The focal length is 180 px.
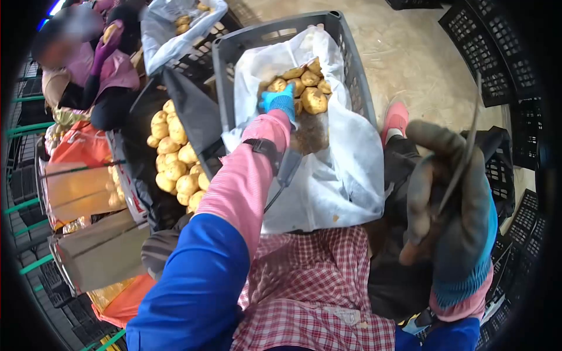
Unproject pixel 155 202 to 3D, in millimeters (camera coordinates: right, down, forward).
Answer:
(-435, 107, 539)

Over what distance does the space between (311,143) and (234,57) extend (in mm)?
368

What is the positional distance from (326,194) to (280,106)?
0.728 feet

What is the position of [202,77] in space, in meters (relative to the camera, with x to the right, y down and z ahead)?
(-0.305, -0.396, 0.629)

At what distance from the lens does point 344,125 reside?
36.2cm

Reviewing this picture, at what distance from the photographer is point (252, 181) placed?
265 millimetres

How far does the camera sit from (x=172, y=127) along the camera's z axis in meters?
0.49

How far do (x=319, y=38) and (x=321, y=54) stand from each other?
0.189ft

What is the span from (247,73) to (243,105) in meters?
0.09

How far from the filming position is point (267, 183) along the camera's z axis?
28.3 centimetres

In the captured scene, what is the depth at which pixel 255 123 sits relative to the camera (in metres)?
0.35

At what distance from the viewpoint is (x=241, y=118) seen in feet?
1.36

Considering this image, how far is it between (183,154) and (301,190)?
418 millimetres

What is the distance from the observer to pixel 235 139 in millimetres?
380

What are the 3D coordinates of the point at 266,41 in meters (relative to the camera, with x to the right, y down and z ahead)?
(-0.025, -0.357, 0.395)

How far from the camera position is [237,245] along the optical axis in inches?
7.74

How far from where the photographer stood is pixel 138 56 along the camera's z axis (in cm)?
77.4
